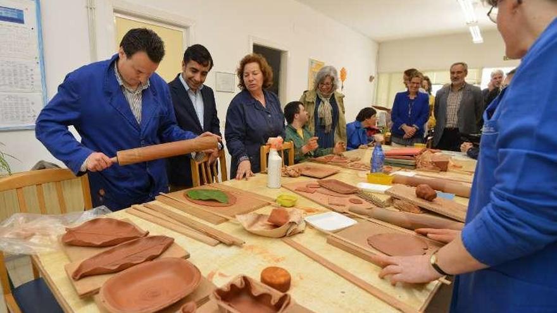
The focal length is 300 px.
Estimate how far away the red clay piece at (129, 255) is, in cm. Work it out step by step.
Edge pixels: (72, 275), (173, 238)
Actual span: about 33.5 cm
Span in pixels = sqrt((173 - 72)^2 + (275 - 238)^2) = 108 px
Depth = focal length * actual span / span in pixels = 300 * 33.5 / 108 = 93.1 cm
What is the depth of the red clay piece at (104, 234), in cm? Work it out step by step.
Edge pixels: (63, 234), (148, 233)
Actual span: about 30.3 cm
Span in pixels = sqrt((148 - 63)^2 + (234 - 233)^2) = 85 px
Depth = focal length * actual span / span in pixels = 300 * 30.3 / 85 = 106.9 cm
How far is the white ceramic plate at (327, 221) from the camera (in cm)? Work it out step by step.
Edge pixels: (304, 218), (357, 222)
Actual span: about 22.7 cm
Span in pixels = sqrt((357 - 304)^2 + (222 - 218)^2) = 53 px
Depth = focal length * actual span / span in pixels = 300 * 22.7 / 53 = 128.5 cm
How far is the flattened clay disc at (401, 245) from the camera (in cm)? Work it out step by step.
Edge pixels: (368, 243), (427, 243)
Actual span: about 21.6 cm
Span in pixels = 427 - 368 = 59 px
Depth = focal length * actual span / span in pixels = 300 * 21.6 / 59 = 109.8 cm
